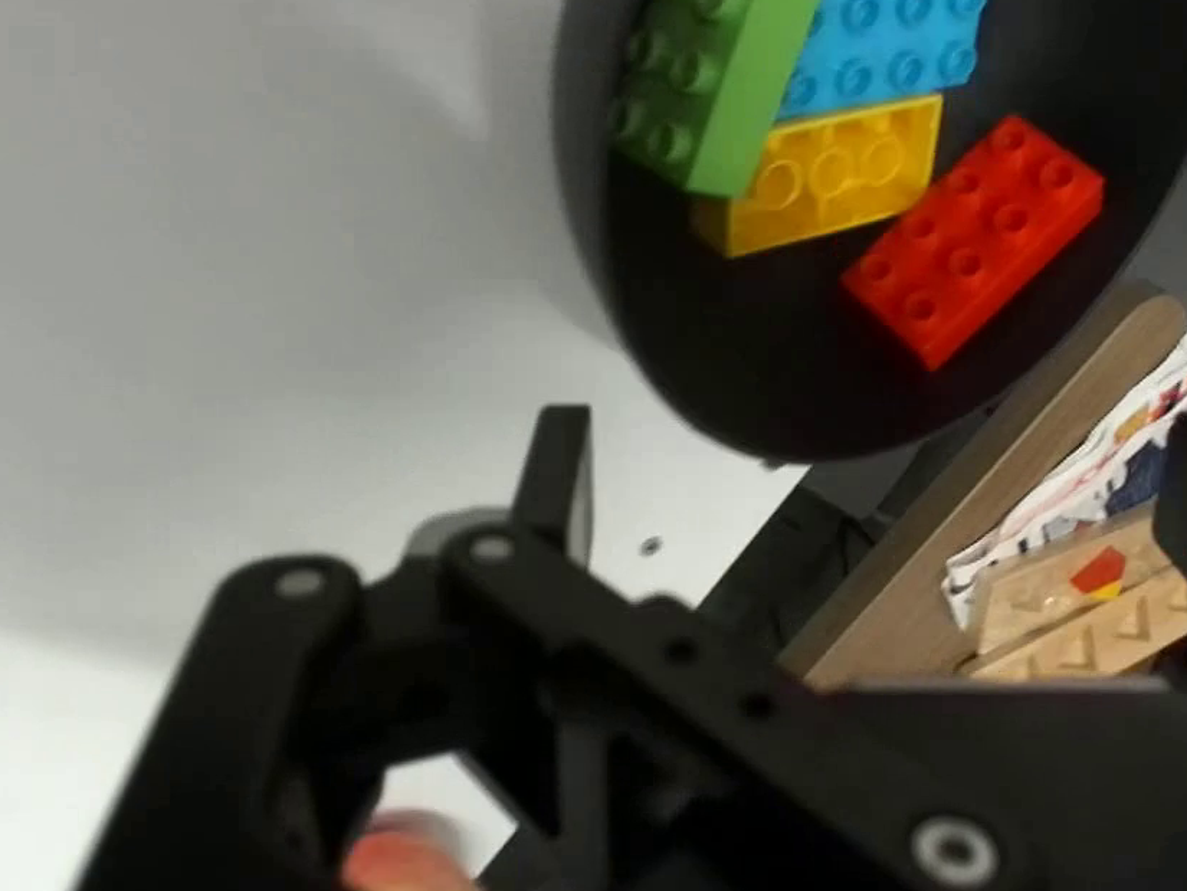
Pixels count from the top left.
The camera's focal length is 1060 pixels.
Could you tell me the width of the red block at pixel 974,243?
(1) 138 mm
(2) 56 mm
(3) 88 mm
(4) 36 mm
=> (4) 36 mm
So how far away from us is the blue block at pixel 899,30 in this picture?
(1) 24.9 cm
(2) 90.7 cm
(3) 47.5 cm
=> (1) 24.9 cm
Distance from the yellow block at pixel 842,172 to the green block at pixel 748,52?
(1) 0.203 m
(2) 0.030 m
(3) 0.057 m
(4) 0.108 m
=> (3) 0.057 m
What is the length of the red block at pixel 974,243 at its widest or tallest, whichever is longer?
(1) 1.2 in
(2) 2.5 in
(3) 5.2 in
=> (2) 2.5 in
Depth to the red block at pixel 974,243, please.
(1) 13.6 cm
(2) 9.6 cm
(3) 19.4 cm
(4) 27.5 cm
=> (4) 27.5 cm
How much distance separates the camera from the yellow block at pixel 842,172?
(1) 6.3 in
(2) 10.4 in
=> (2) 10.4 in
